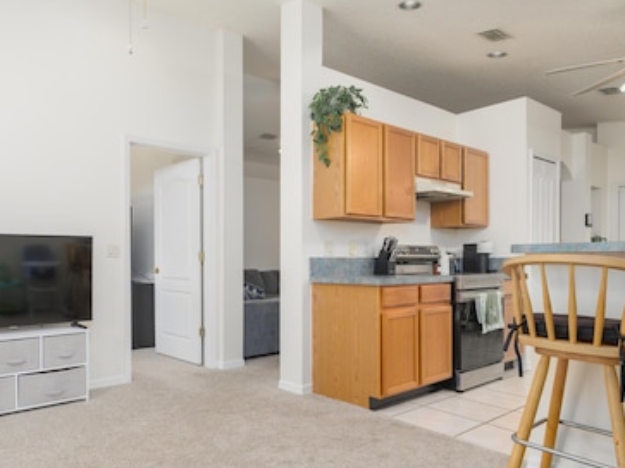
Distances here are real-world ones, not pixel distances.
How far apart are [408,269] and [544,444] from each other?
2.40 metres

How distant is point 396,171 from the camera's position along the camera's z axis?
4.47 m

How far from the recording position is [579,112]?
24.1 ft

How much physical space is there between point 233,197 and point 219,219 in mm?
262

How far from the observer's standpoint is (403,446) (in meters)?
2.82

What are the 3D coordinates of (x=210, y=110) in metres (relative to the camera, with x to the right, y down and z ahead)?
(-0.96, -1.14, 4.62)

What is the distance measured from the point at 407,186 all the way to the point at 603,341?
8.92ft

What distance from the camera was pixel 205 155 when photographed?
181 inches

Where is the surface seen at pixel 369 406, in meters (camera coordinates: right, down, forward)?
(0.37, 1.20, 3.53)

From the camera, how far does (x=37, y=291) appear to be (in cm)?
314

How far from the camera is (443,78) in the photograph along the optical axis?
5.97 m

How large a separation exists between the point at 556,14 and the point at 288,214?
269 centimetres

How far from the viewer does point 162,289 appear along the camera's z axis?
16.7 feet

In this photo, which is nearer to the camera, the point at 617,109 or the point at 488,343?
the point at 488,343

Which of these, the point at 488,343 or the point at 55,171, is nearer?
the point at 55,171

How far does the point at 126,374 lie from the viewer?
12.7ft

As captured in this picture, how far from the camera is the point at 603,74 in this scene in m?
5.99

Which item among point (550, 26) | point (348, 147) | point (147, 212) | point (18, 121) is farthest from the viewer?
point (147, 212)

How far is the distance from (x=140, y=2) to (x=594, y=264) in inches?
149

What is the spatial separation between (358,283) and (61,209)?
7.44 feet

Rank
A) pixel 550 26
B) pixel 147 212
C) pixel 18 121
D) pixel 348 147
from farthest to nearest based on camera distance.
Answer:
pixel 147 212 > pixel 550 26 > pixel 348 147 > pixel 18 121

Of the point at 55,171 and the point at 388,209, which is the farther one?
the point at 388,209

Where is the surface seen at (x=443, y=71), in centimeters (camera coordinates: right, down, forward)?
(133, -171, 577)
